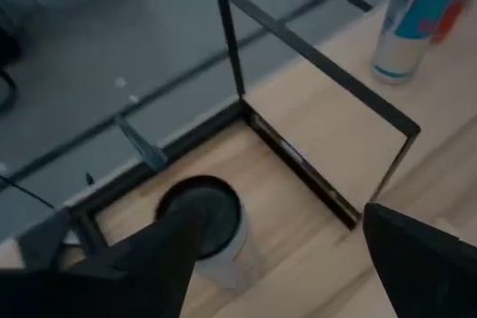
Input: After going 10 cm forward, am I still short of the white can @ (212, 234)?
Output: No.
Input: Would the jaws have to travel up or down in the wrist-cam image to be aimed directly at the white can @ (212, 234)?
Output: Down.
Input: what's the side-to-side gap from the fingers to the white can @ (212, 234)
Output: Left: 3.9 cm.
